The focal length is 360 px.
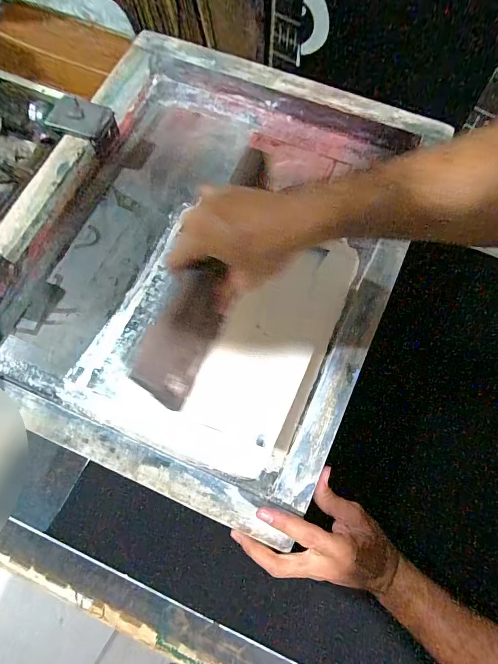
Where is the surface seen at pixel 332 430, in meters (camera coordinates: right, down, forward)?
(0.085, 0.104, 0.350)

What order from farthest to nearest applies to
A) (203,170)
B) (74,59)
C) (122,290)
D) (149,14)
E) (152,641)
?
(149,14), (74,59), (203,170), (122,290), (152,641)

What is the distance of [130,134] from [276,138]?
207 mm

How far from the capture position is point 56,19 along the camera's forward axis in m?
0.976

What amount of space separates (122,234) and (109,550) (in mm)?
390

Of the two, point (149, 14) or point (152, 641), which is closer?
point (152, 641)

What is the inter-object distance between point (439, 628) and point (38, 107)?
0.771 m

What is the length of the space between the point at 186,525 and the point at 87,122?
53.1cm

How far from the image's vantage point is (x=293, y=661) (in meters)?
0.314

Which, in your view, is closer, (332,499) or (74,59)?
(332,499)

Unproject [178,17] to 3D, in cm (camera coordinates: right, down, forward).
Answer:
(-21.3, -95.3, 136.4)

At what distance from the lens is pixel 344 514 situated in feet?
1.071

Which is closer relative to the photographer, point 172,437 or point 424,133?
point 172,437

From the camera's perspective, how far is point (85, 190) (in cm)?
53.3

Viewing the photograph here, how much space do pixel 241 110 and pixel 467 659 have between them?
2.304 ft

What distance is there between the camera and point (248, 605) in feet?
1.134

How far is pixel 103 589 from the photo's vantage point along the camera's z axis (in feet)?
1.134

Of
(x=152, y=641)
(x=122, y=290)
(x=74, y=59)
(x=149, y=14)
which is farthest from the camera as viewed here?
(x=149, y=14)

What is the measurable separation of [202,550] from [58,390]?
0.248 metres

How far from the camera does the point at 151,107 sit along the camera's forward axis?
0.611 m

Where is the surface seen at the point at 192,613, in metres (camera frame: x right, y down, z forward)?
(-0.059, 0.301, 0.336)

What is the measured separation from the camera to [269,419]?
39.4cm

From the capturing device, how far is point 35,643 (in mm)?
983
